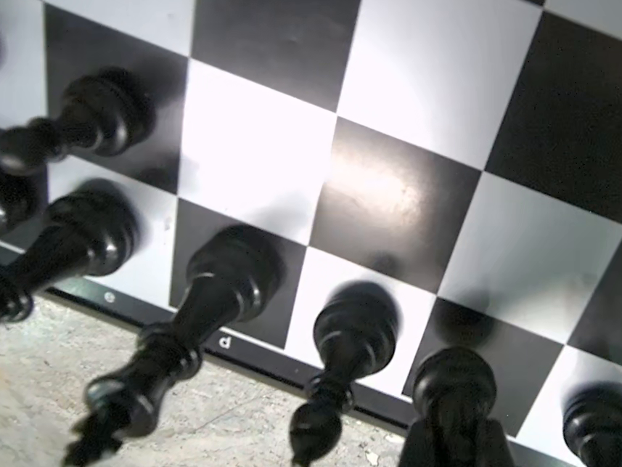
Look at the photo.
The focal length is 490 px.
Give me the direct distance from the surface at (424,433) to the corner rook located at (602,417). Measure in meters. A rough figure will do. About 0.05 meters, straight-line.
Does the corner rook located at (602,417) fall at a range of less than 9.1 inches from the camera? yes
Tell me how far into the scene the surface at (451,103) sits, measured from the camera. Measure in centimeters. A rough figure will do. 9 centimeters, roughly.
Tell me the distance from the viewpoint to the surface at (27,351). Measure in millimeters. It's about 206 millimeters away.
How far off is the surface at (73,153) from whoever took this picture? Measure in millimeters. It's about 132 millimeters away.
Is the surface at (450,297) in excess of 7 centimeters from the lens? yes
